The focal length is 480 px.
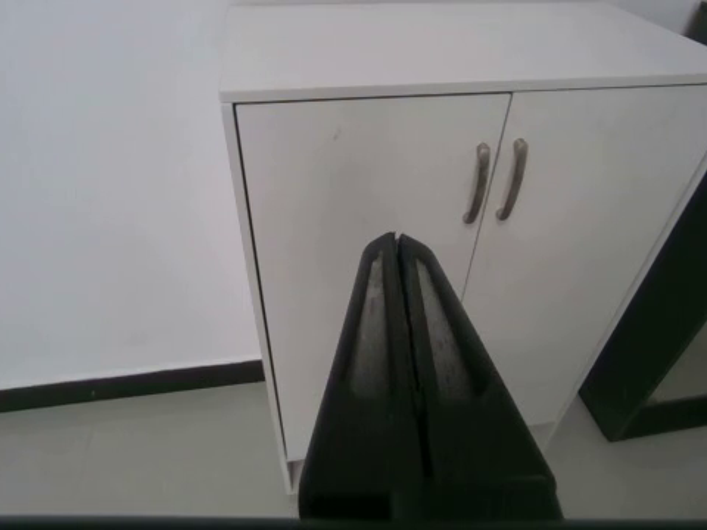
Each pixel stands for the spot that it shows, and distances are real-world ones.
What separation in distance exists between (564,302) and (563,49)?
35.3 cm

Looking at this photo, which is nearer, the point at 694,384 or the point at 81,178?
the point at 81,178

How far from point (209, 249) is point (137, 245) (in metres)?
0.126

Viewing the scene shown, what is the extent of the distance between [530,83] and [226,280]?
2.264ft

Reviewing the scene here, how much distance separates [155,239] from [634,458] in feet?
3.712

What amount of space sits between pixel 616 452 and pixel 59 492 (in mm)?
1218

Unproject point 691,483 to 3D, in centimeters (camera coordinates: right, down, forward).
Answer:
(75.0, 48.6, 105.0)

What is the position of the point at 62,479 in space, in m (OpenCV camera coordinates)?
(-0.613, 0.452, 1.008)

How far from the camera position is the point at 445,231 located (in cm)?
57.2

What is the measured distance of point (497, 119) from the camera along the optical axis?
1.592 feet

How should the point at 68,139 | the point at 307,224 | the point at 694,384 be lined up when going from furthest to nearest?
1. the point at 694,384
2. the point at 68,139
3. the point at 307,224

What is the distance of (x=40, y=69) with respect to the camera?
0.674 m

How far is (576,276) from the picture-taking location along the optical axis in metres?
0.678

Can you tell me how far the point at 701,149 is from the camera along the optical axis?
0.571m

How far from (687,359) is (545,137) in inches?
25.86

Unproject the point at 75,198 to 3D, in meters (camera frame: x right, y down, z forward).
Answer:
(-0.462, -0.111, 0.803)

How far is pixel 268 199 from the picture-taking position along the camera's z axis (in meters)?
0.492

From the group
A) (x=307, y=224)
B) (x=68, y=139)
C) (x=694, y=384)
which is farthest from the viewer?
(x=694, y=384)

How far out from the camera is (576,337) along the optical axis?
30.77 inches

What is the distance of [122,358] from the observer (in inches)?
41.96

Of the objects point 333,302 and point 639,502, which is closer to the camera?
point 333,302

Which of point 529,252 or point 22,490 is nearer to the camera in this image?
point 529,252

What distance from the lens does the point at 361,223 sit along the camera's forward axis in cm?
53.7
